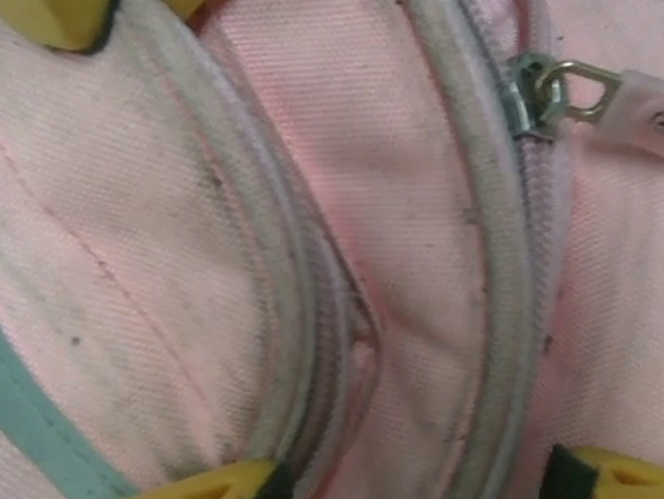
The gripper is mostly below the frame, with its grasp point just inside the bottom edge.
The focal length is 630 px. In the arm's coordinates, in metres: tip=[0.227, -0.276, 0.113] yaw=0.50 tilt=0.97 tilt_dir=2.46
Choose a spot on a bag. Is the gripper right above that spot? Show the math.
Bag: pixel (353, 276)
Where the gripper would land: (419, 478)
Gap right in the picture ≈ -0.003 m
Gap up in the picture ≈ 0.028 m
Picture right, in the arm's axes = (cos(yaw), sin(yaw)) = (cos(0.50), sin(0.50)) = (0.878, 0.479)
Picture up, in the arm's axes = (-sin(yaw), cos(yaw)) = (-0.479, 0.878)
Move = gap right · picture right + gap up · picture up = -0.003 · (0.878, 0.479) + 0.028 · (-0.479, 0.878) = (-0.016, 0.023) m
New position = tip + move = (0.227, -0.276) + (-0.016, 0.023) = (0.211, -0.253) m
Length of the move = √((-0.016)² + 0.023²) = 0.028 m
Lined up (within 0.02 m)? 0.028 ≥ 0.02, so no
